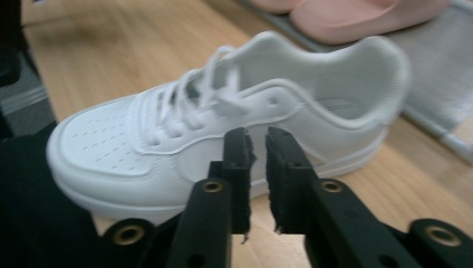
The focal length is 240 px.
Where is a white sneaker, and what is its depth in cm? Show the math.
Location: (133, 147)
Edges: (51, 170), (410, 75)
Apparent span = sqrt((410 - 51)^2 + (170 - 75)^2) = 371 px
Physical span: about 25.3 cm
Depth = focal length * physical span / apparent span = 240 * 25.3 / 371 = 16.4 cm
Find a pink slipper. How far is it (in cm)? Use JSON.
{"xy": [336, 21], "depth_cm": 30.2}
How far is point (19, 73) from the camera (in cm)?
36.1
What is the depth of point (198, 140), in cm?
15.6
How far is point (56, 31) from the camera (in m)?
0.349
